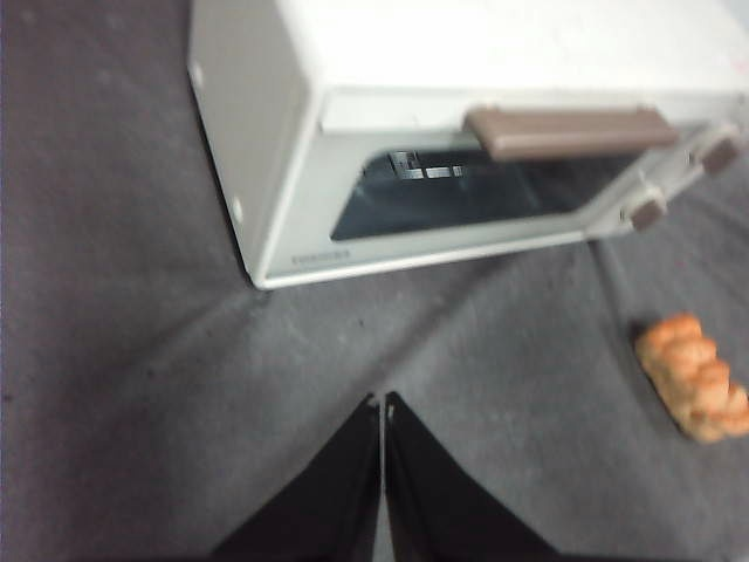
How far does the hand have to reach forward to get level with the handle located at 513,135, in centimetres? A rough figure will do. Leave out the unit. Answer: 14
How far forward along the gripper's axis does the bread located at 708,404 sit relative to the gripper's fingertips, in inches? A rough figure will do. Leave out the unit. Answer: 10
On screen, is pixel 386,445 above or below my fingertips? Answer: Below.
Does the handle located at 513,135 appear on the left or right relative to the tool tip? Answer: right
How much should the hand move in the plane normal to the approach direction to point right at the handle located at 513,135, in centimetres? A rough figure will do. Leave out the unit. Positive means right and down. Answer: [6, -5]
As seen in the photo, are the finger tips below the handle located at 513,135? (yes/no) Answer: Yes.
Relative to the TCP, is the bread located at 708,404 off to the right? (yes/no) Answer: Yes.
